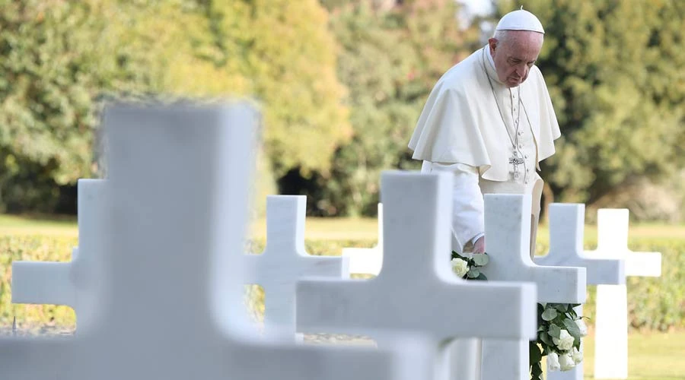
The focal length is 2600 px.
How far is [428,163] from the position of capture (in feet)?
35.2

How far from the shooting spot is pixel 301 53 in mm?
74750

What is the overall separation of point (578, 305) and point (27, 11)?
42.9 meters

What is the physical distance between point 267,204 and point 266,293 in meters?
0.41

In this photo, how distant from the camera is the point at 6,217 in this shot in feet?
252

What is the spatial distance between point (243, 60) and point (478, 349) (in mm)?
66128

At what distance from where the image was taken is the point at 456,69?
1082 centimetres

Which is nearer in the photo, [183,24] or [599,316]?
[599,316]

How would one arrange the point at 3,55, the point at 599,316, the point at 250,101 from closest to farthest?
the point at 250,101, the point at 599,316, the point at 3,55

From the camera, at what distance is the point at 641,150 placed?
79.4 metres

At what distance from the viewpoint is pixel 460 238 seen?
10352mm

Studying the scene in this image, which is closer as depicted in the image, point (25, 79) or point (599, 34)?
point (25, 79)

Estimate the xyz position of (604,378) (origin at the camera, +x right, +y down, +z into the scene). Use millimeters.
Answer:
(1686, 1217, 16719)

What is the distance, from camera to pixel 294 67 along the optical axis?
245ft

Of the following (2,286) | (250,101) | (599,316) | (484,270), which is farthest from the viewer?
(2,286)

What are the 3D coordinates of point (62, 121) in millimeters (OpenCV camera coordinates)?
(-6423, -1560, 59531)

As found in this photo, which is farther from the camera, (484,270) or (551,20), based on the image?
(551,20)

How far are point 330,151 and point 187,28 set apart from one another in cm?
1112

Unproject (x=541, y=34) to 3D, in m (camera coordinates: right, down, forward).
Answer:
(0.78, -0.61, 10.14)

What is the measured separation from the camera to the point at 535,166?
1125cm

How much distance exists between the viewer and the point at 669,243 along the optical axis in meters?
27.2

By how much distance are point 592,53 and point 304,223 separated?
69.1m

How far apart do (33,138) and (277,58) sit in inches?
674
